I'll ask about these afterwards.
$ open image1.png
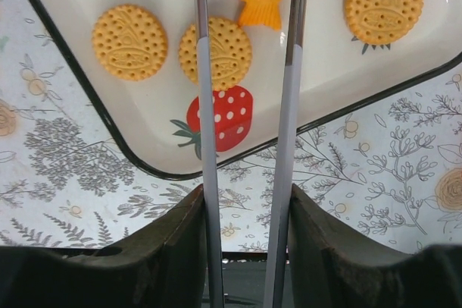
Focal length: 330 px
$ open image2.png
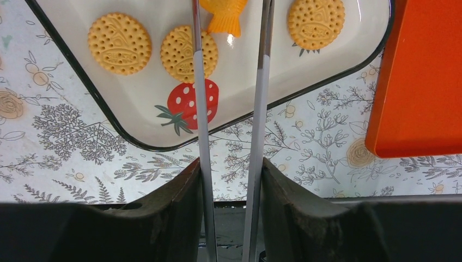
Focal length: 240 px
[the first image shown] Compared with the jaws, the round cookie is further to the left in the image.
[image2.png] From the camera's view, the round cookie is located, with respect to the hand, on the left.
